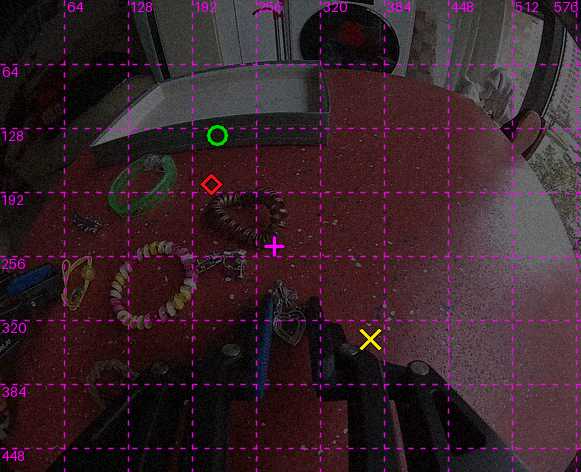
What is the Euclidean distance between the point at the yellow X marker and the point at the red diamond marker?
Approximately 166 mm

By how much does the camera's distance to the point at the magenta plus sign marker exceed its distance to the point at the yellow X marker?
Approximately 35 mm

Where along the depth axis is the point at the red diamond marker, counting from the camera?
Approximately 188 mm

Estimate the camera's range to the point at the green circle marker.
Approximately 203 mm

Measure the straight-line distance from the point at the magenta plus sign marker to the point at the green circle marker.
Approximately 130 mm

